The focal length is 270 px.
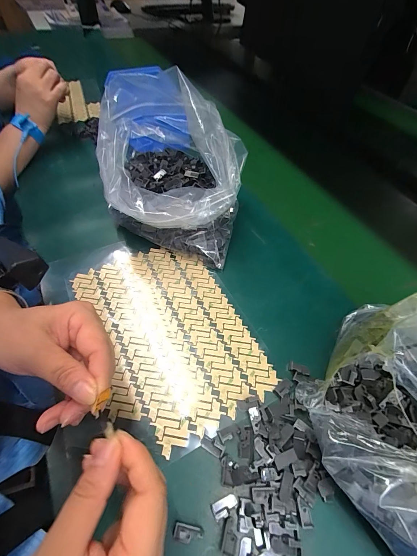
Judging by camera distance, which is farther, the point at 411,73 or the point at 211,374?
the point at 411,73

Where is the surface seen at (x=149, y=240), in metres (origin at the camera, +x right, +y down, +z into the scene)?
(-0.081, -0.052, 0.374)

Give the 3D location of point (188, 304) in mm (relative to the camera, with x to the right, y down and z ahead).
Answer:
(-24, 33, 329)

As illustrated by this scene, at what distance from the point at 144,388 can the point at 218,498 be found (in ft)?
0.37

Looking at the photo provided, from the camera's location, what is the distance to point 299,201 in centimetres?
47.1

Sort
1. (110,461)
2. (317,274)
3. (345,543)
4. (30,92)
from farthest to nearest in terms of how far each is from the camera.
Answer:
(30,92)
(317,274)
(345,543)
(110,461)

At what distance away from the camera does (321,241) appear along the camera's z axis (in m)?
0.41

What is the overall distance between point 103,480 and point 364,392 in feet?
0.68

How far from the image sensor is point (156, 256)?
37.2 centimetres

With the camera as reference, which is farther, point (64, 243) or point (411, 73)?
point (411, 73)

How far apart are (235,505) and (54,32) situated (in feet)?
4.52

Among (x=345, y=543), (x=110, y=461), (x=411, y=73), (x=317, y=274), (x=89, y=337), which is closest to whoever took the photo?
(x=110, y=461)

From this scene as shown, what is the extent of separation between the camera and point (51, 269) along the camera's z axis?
350 mm

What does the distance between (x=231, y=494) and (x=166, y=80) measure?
1.389 ft

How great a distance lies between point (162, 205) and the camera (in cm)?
34.4

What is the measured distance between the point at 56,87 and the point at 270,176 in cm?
39.0

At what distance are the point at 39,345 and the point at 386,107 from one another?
94.4cm

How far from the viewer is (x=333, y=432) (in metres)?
0.20

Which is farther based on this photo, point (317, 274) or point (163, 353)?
point (317, 274)

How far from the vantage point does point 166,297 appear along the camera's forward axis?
335mm

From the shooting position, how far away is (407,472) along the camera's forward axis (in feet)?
0.57

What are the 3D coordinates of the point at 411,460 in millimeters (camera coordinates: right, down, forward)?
(133, 120, 177)

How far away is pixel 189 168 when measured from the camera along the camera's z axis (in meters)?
0.40
